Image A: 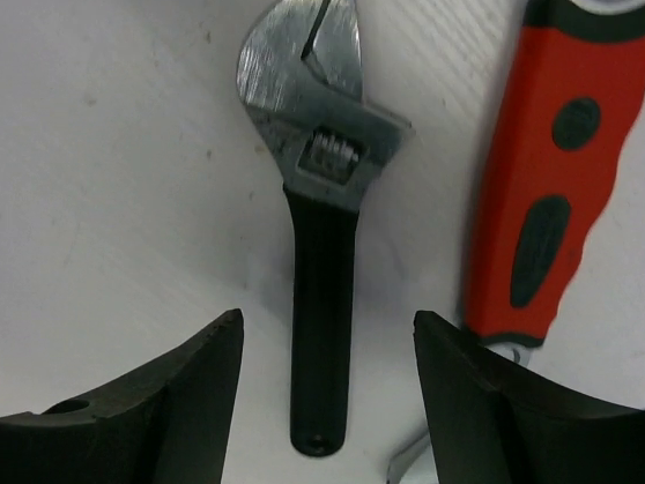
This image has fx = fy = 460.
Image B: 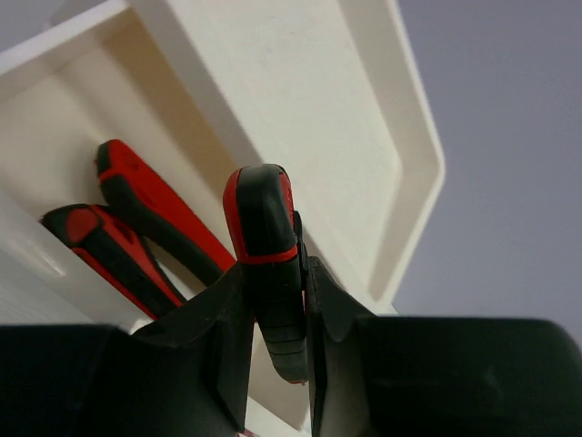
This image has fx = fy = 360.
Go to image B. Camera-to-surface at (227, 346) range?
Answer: That's 3.2in.
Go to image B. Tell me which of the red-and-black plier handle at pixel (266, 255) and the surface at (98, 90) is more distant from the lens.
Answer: The surface at (98, 90) lies farther out.
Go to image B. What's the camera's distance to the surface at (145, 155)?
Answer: I'd estimate 8.8in.
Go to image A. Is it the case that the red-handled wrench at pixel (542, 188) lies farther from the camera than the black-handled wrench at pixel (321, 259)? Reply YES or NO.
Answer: NO.
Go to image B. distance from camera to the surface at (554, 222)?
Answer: The surface at (554, 222) sits about 21.0in away.
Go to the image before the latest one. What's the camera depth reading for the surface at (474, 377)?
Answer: Close to 3.4in.
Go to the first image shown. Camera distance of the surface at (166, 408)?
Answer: I'd say 3.2in.
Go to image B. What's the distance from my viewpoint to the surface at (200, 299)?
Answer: 3.7in or so.
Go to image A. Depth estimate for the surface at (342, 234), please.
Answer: Looks like 5.6in.
